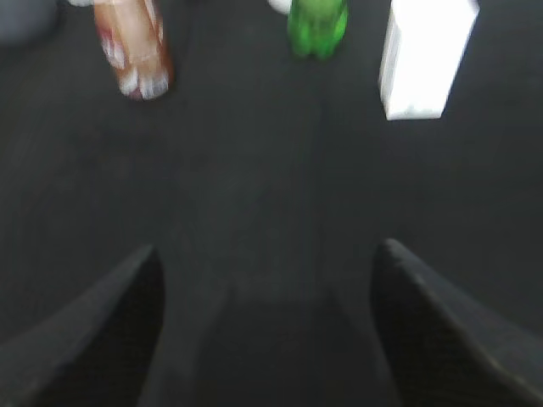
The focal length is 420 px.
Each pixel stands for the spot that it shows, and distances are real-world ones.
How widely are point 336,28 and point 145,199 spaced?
239 mm

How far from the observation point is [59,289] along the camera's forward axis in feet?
0.997

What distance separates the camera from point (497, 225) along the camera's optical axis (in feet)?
0.996

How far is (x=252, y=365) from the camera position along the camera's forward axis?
0.265m

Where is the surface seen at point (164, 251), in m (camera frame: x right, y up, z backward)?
(-0.082, -0.048, -0.314)

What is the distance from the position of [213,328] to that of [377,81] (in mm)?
264

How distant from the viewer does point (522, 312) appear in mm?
269

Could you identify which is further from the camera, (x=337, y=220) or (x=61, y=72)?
(x=61, y=72)

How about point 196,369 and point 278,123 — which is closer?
point 196,369

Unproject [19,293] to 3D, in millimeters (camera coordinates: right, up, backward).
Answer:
(-184, -77, -305)

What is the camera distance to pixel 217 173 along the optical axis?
1.150ft

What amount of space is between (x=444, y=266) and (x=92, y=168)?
0.294m

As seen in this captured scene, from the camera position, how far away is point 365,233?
30.8cm

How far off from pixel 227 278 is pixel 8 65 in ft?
1.167

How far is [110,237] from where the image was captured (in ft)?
1.064

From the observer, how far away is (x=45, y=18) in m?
0.471

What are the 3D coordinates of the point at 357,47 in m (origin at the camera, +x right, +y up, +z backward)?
(0.085, 0.143, -0.423)

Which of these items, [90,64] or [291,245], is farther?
[90,64]

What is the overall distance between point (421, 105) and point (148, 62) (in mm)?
240

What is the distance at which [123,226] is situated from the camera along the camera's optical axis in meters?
0.329

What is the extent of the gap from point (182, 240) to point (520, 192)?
10.16 inches
